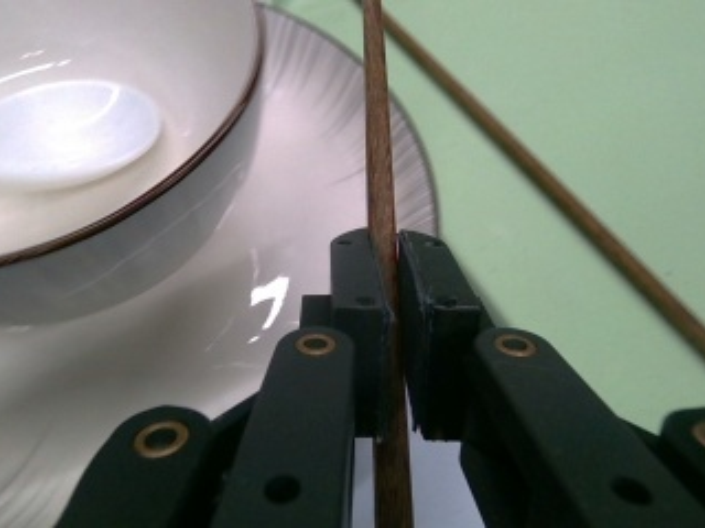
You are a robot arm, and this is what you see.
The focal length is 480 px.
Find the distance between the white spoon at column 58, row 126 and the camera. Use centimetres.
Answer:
14.2 centimetres
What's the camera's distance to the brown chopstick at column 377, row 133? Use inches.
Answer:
4.9 inches
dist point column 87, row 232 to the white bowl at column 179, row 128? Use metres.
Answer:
0.085 metres
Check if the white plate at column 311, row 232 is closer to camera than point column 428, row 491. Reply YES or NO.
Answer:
NO
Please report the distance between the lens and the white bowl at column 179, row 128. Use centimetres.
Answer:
15.3 centimetres
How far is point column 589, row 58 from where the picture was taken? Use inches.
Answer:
9.1 inches
